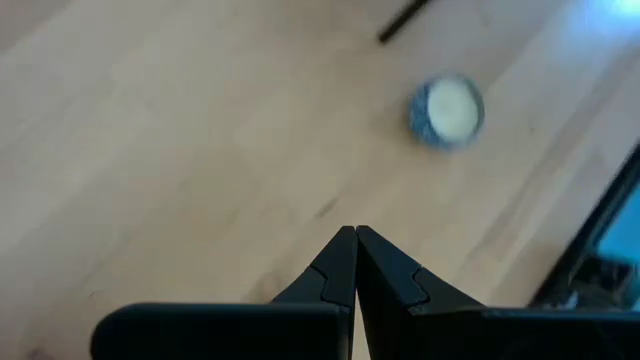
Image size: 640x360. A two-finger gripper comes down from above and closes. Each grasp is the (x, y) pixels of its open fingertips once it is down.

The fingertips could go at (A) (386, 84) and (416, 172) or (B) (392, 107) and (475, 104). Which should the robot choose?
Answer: B

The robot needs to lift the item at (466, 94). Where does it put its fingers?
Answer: [[423, 74], [448, 159]]

